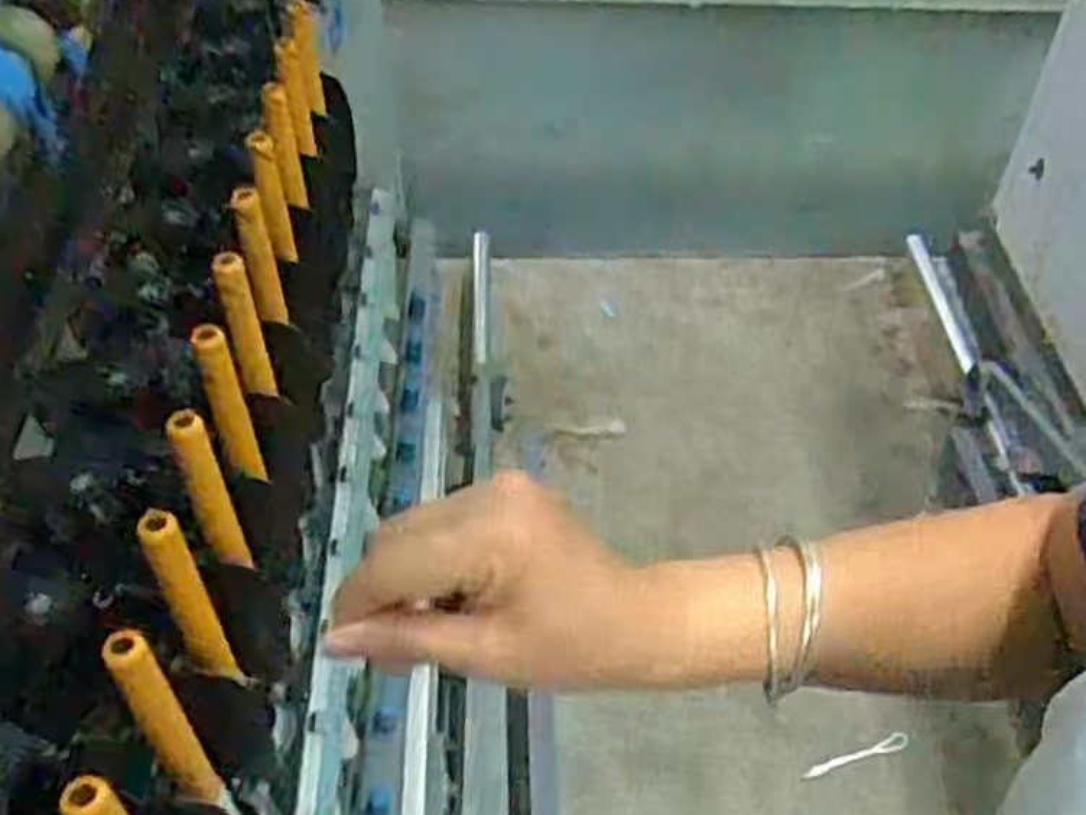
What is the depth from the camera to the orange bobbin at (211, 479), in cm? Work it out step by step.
Edge pixels: (179, 410), (235, 566)
Physical size across the line of sight: about 9.0 cm
Size in pixels = sqrt((235 - 179)^2 + (566 - 410)^2) = 166 px
Focal length: about 1060 px
Distance from the camera = focal length * physical size / size in pixels = 1060 * 9.0 / 166 = 57.5 cm
